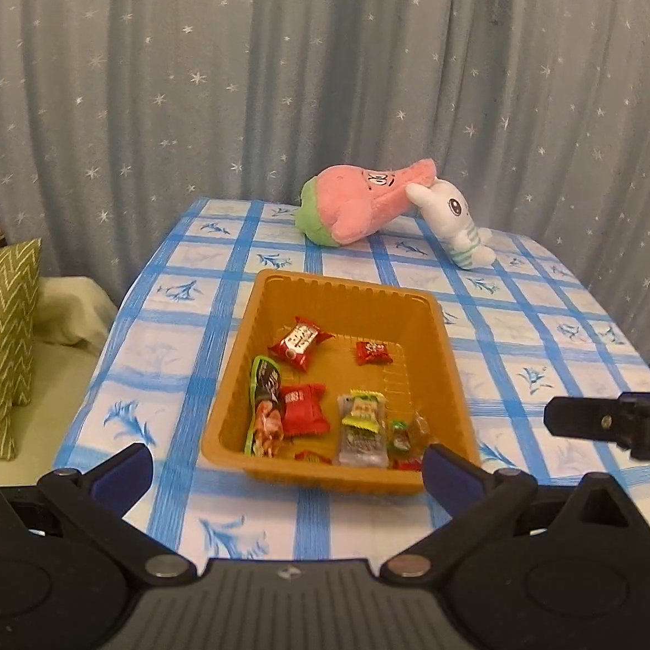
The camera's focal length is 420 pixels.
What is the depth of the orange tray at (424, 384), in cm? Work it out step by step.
Actual span ≈ 21.5 cm
Edge pixels: (226, 368), (465, 402)
Apparent span = sqrt((465 - 226)^2 + (402 - 368)^2) = 241 px
Distance from the camera = focal length * actual span / apparent span = 420 * 21.5 / 241 = 37.5 cm
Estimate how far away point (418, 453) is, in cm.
36.0
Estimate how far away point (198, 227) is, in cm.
71.7
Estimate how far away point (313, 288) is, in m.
0.485
